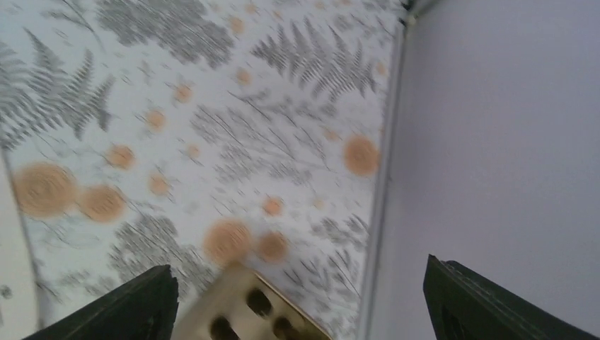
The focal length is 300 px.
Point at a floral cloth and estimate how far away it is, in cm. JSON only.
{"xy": [192, 108], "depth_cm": 28.1}
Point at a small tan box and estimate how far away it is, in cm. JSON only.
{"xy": [243, 311], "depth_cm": 26.4}
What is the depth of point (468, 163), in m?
0.301
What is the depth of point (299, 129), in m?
0.321
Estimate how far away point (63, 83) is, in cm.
24.3
